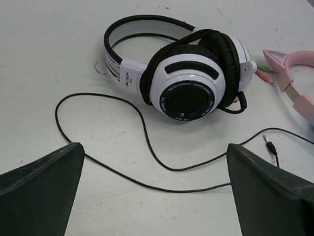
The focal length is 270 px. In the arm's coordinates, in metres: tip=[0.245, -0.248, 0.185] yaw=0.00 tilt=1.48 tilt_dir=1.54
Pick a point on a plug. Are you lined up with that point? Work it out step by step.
Plug: at (268, 142)
Where the gripper would land, going straight down: (114, 218)
Gap right in the picture ≈ 0.207 m
Gap up in the picture ≈ 0.116 m
Picture right, in the arm's axes = (cos(yaw), sin(yaw)) = (cos(0.00), sin(0.00)) = (1.000, 0.000)
Picture up, in the arm's axes = (-sin(yaw), cos(yaw)) = (0.000, 1.000)
Move = gap right * picture right + gap up * picture up = 0.207 * (1.000, 0.000) + 0.116 * (0.000, 1.000) = (0.207, 0.116) m
Target = tip + move = (0.245, -0.248) + (0.207, 0.116) = (0.452, -0.132) m
Length of the move = sqrt(0.207^2 + 0.116^2) = 0.237 m
Lined up (within 0.02 m)? 0.237 >= 0.02, so no
